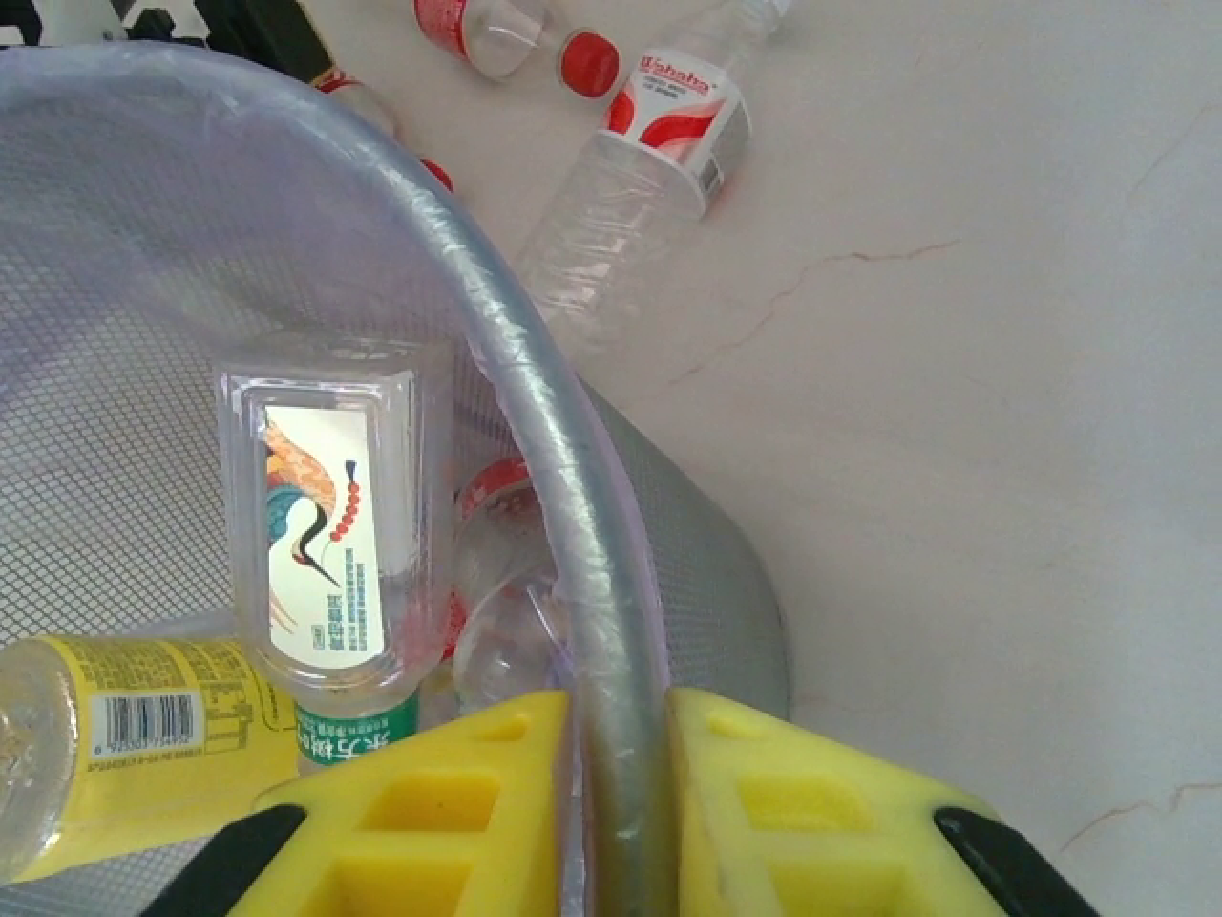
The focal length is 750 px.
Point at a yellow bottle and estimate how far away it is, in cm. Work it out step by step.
Position in the image: (138, 744)
Edge pixels: (147, 640), (147, 847)
Size in pixels = 847 − 640 = 207 px
True size ≈ 5.9 cm
Depth = focal length × true size / size in pixels = 750 × 5.9 / 207 = 21.4 cm
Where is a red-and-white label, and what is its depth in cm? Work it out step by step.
Position in the image: (680, 109)
Edge pixels: (632, 74), (739, 164)
Size in pixels = √((739 − 632)² + (164 − 74)²) = 140 px
True size ≈ 6.8 cm
Depth = focal length × true size / size in pixels = 750 × 6.8 / 140 = 36.4 cm
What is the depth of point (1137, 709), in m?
0.289
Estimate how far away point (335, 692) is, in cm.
21.7
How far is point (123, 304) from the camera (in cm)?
20.4
